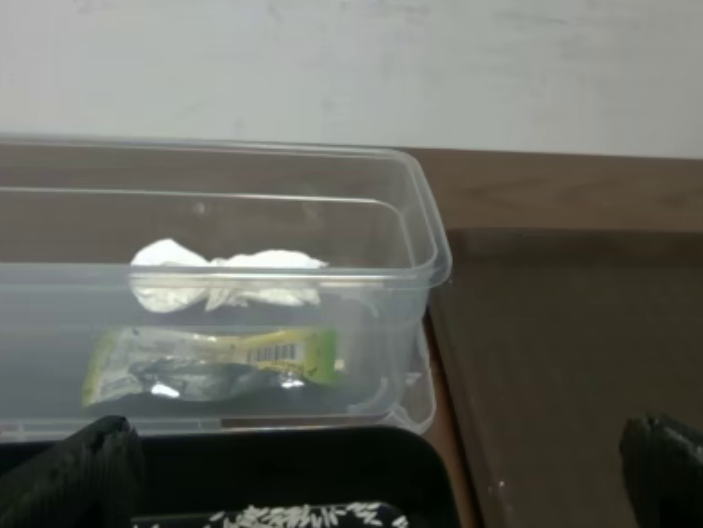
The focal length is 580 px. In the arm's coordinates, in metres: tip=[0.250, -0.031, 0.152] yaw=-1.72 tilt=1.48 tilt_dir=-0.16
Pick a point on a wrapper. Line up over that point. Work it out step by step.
Wrapper: pixel (213, 362)
Where the gripper would land: below the image
Offset right in the image ≈ -0.068 m
Offset up in the image ≈ 0.148 m
Image right, in the arm's axes = (cos(yaw), sin(yaw)) = (cos(-1.72), sin(-1.72)) = (-0.149, -0.989)
Image up, in the arm's axes = (-sin(yaw), cos(yaw)) = (0.989, -0.149)
Move = offset right · image right + offset up · image up = -0.068 · (-0.149, -0.989) + 0.148 · (0.989, -0.149) = (0.157, 0.045) m
New position = tip + move = (0.250, -0.031) + (0.157, 0.045) = (0.407, 0.014) m
Length of the move = √(0.157² + 0.045²) = 0.163 m
Already lined up (within 0.02 m)? 0.163 ≥ 0.02, so no
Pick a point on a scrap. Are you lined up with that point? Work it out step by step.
Scrap: pixel (222, 274)
Where the gripper would land: below the image
Offset right in the image ≈ -0.058 m
Offset up in the image ≈ 0.139 m
Image right, in the arm's axes = (cos(yaw), sin(yaw)) = (cos(-1.72), sin(-1.72)) = (-0.149, -0.989)
Image up, in the arm's axes = (-sin(yaw), cos(yaw)) = (0.989, -0.149)
Move = offset right · image right + offset up · image up = -0.058 · (-0.149, -0.989) + 0.139 · (0.989, -0.149) = (0.146, 0.037) m
New position = tip + move = (0.250, -0.031) + (0.146, 0.037) = (0.396, 0.006) m
Length of the move = √(0.146² + 0.037²) = 0.151 m
Lined up (within 0.02 m)? 0.151 ≥ 0.02, so no
